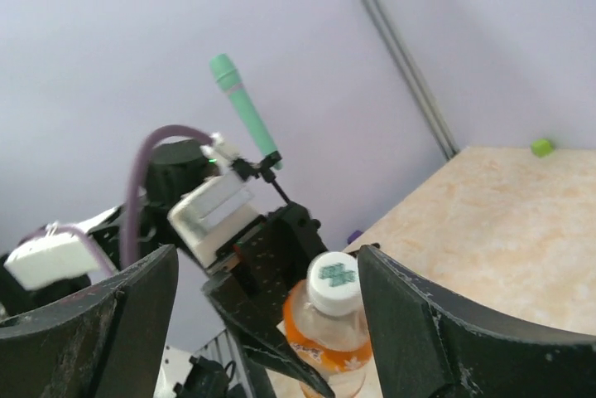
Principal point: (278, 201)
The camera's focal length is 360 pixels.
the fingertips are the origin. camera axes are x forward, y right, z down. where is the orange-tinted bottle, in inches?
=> (2.3, 1.3, 2.3)
